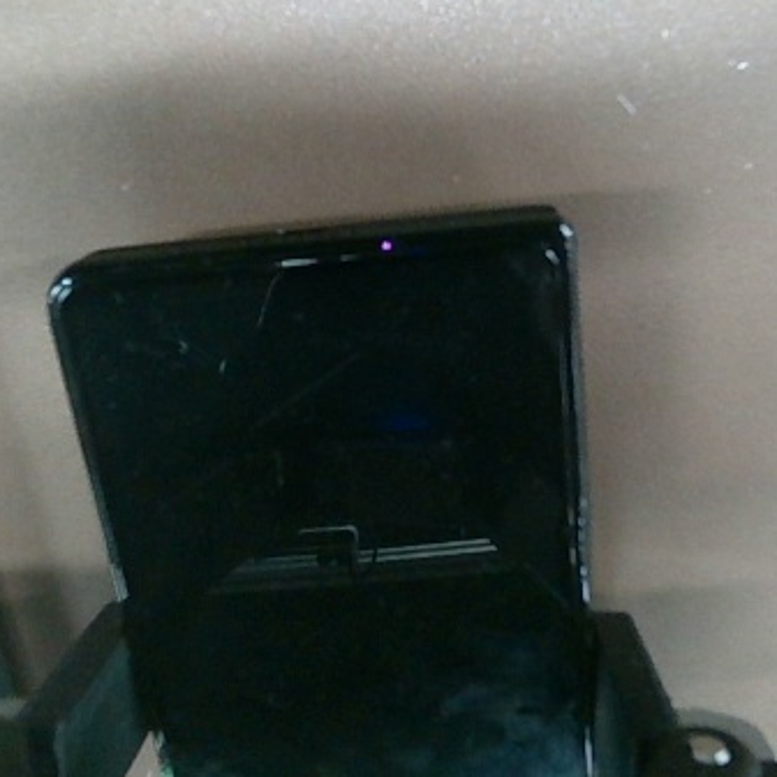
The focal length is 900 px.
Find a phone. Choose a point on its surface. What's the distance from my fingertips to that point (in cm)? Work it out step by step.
Where the fingertips would meet: at (377, 643), depth ≈ 16.4 cm
Phone: at (329, 417), depth ≈ 12.5 cm
Forward = object depth - fingertip depth = 12.5 - 16.4 = -3.9 cm
Right of the fingertips ≈ -0.4 cm
Down from the fingertips ≈ -4.6 cm
Total distance = √(forward² + right² + down²) = √((-3.9)² + (-0.4)² + (-4.6)²) = 6.0 cm
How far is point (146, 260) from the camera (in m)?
0.120
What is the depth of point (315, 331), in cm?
12.1
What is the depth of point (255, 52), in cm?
12.6
